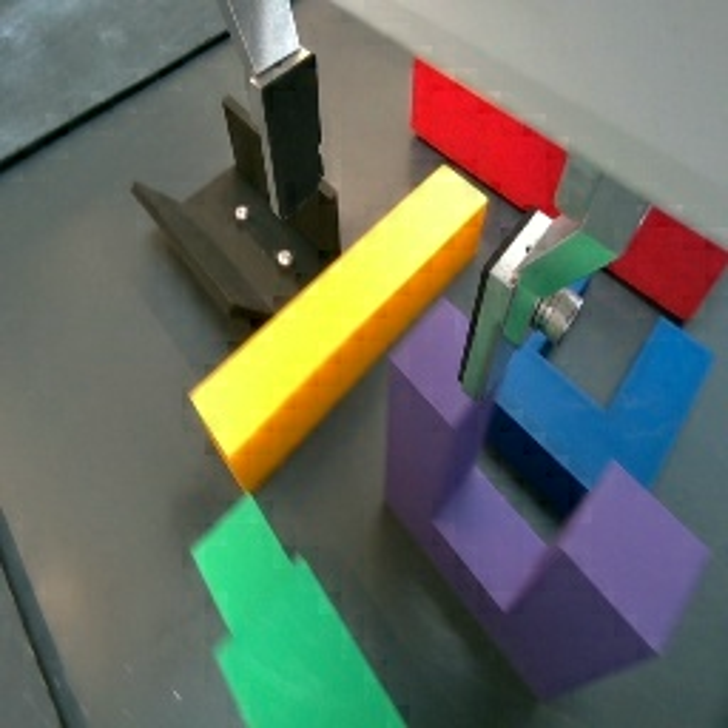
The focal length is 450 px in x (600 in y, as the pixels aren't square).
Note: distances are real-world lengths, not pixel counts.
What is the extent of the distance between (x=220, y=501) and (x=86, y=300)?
161 millimetres

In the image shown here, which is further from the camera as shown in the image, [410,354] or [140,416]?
[140,416]

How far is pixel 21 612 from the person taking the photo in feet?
0.725

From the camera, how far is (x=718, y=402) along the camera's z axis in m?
0.255

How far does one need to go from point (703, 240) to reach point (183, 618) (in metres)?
0.319

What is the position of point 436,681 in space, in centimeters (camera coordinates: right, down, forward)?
(3.7, 10.9, 20.1)

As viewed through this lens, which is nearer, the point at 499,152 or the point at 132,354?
the point at 132,354

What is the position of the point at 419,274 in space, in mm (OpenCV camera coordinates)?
(38, -40, 264)

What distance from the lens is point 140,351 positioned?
0.288 metres

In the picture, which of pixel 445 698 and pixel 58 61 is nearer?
pixel 445 698

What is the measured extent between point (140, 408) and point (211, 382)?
69 mm

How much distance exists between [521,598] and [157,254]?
0.958ft

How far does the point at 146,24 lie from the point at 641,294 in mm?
463

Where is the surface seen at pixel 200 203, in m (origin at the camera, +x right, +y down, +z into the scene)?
(-0.119, -0.092, 0.339)

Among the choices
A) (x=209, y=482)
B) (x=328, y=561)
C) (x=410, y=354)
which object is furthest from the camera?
(x=209, y=482)

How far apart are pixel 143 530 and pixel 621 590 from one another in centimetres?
22.1

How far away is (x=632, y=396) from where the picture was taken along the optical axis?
226 mm

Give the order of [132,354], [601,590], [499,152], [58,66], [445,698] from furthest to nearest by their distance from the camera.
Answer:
[58,66] → [499,152] → [132,354] → [445,698] → [601,590]

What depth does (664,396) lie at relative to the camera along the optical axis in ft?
0.739

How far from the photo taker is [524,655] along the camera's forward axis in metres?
0.185

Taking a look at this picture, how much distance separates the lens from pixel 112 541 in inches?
9.23

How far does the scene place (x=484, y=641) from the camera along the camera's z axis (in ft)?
0.680

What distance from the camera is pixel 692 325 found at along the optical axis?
0.919 ft
